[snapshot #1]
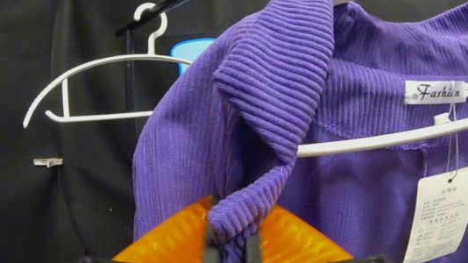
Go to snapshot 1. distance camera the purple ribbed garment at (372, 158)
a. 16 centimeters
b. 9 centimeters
a
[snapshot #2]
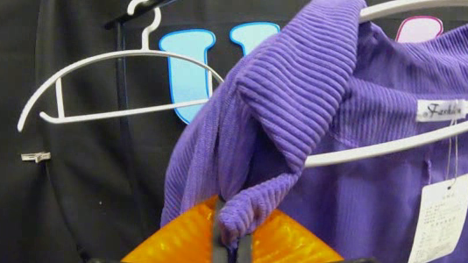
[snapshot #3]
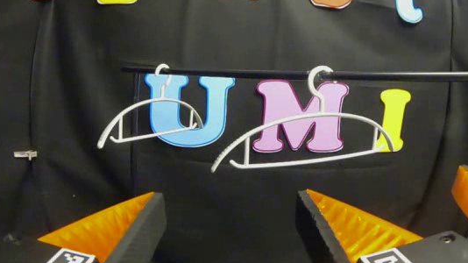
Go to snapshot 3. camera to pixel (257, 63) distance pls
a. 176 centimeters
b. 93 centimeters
b
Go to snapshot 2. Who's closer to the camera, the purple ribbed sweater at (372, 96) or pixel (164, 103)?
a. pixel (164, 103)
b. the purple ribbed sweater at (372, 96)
b
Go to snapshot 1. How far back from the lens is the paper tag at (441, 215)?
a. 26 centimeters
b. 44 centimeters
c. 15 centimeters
c
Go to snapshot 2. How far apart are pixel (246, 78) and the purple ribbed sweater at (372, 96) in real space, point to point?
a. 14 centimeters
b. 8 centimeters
b
